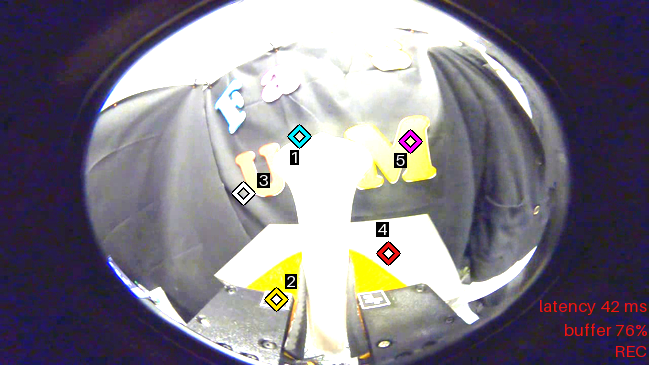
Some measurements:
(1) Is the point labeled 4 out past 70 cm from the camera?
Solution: No
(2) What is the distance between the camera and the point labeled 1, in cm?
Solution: About 67.8 cm from the camera.
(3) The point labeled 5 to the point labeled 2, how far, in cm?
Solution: approx 70.1 cm
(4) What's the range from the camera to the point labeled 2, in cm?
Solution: I'd say 5.8 cm.
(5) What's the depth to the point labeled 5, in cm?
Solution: Somewhere near 59.0 cm.
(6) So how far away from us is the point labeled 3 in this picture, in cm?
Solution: Its depth is about 80.1 cm.
